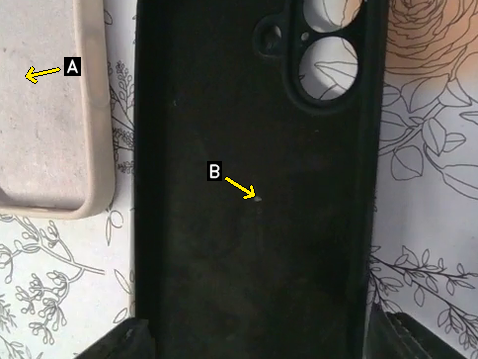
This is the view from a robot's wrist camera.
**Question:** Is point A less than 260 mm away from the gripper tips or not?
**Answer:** yep

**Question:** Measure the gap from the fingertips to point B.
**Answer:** 47 mm

